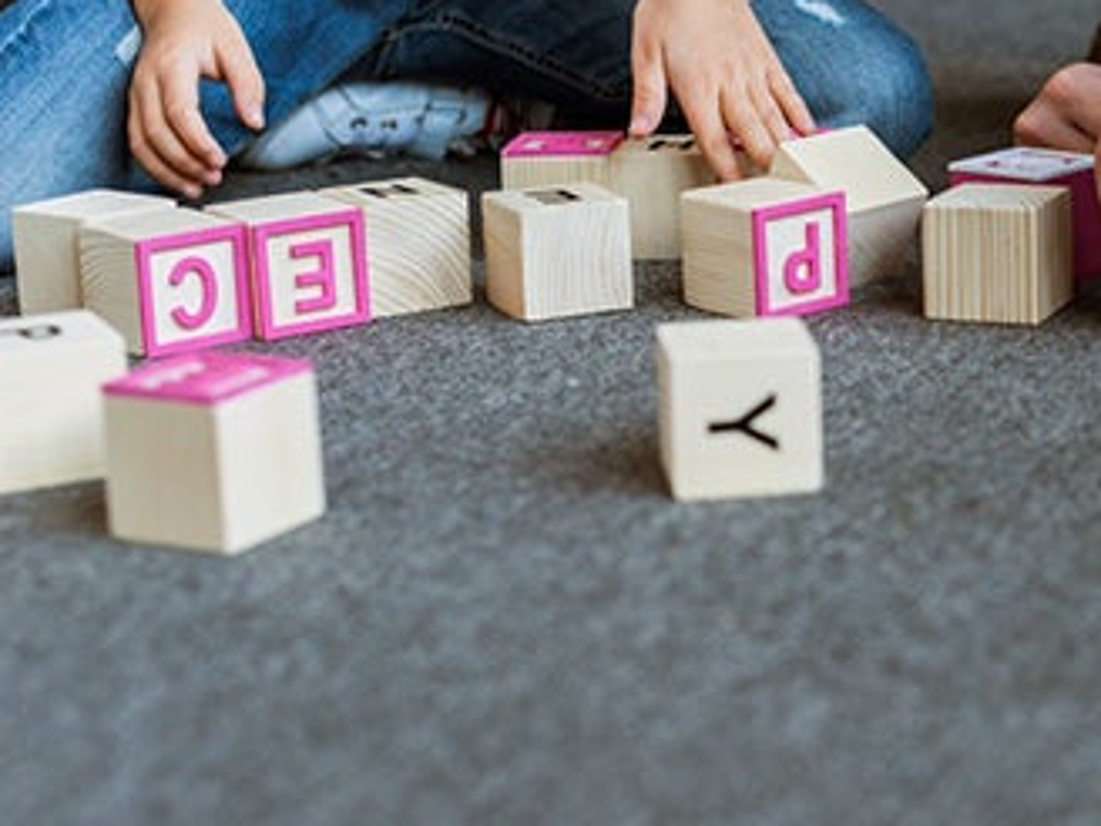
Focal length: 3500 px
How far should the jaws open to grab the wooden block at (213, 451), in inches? The wooden block at (213, 451) has a width of 2 inches.
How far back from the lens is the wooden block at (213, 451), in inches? Looking through the camera, the wooden block at (213, 451) is about 38 inches away.
